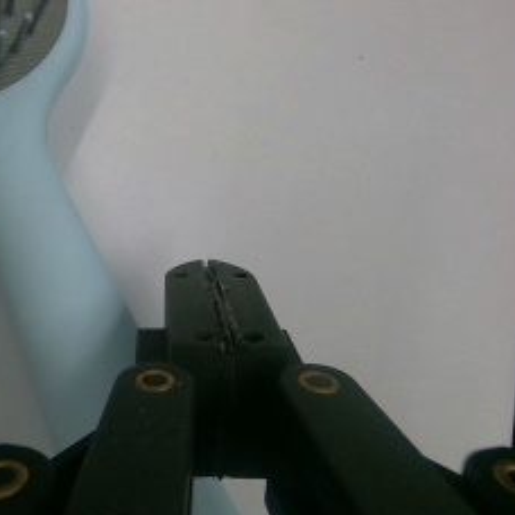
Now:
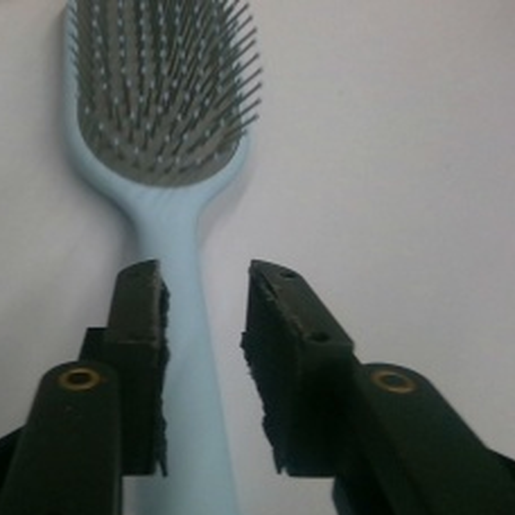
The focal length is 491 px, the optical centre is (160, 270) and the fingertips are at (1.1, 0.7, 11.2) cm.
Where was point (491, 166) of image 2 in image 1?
[417, 55]
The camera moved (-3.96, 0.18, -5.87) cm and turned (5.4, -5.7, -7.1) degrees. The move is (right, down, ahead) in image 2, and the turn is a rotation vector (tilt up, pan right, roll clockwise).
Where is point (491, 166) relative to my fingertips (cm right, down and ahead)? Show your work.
In image 1: (417, 55)
Lens distortion: small
Corrected for the turn = (417, 55) rotated by (-5.4, 5.7, 7.1) degrees = (496, 134)
Shift in y = 134 - 166 = -32 px
Pixels from centre = 134 - 270 = -136 px
Depth = (focal length × move down - pixels from centre × move ahead) / shift = (491 × 0.18 - (-136) × (-5.87)) / (-32) = (88.38 - 798.32) / (-32) = -709.94 / (-32) = 22.2 cm
Right of the camera ≈ 15.1 cm
Down from the camera ≈ -4.8 cm
From the fingertips = (right, down, depth) - fingertips = (15.1, -4.8, 22.2) - (1.1, 0.7, 11.2) = (14.0, -5.5, 11.0) cm
Would closing now pinch that exact spot? no
